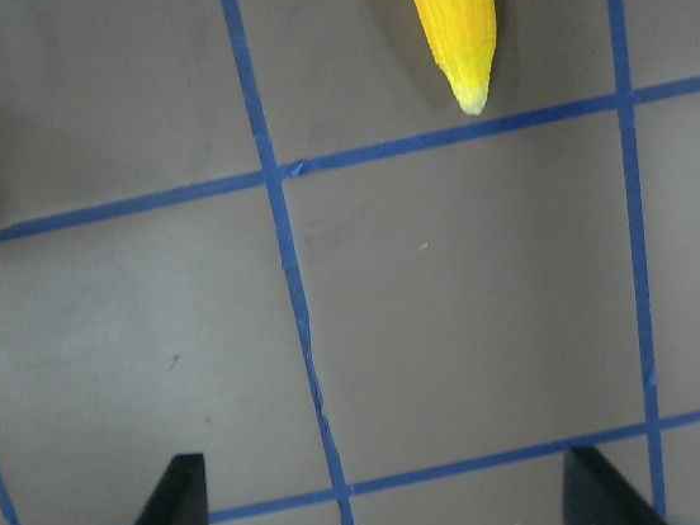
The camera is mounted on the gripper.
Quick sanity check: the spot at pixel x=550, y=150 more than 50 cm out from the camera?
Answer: No.
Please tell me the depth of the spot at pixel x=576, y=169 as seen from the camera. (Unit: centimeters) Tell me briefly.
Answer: It's about 39.7 cm away.
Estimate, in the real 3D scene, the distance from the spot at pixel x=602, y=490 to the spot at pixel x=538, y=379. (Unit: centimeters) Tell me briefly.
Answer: About 32.1 cm.
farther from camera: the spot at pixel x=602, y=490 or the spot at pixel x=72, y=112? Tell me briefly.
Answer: It's the spot at pixel x=72, y=112.
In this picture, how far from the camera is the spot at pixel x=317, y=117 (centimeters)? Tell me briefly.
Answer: The camera is 37.8 cm from the spot at pixel x=317, y=117.
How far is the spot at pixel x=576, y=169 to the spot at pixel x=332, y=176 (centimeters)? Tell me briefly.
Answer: Estimated: 16.3 cm.
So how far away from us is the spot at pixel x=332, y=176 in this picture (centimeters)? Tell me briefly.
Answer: It's 38.8 cm away.
